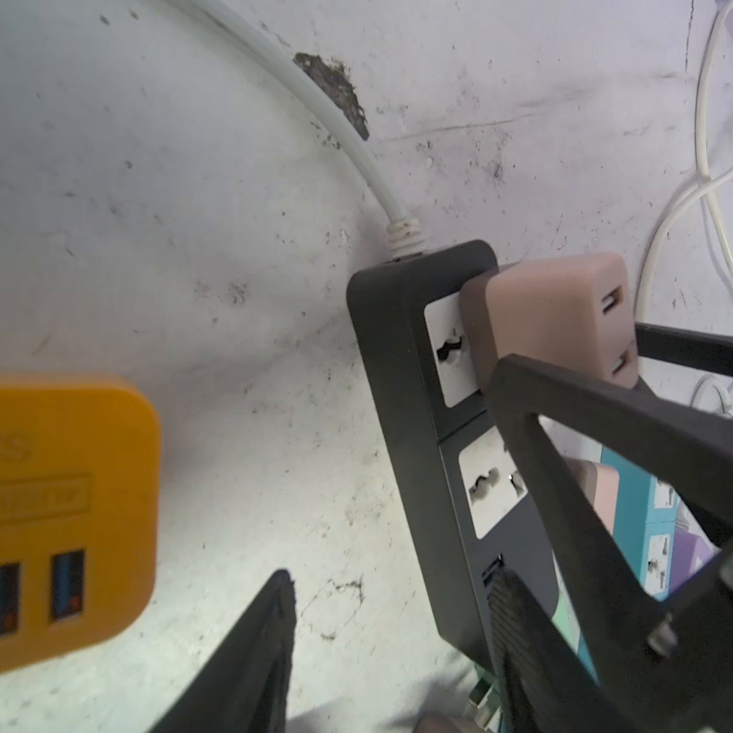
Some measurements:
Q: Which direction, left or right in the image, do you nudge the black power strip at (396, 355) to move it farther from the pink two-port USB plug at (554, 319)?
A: Left.
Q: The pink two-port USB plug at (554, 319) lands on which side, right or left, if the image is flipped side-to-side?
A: Left.
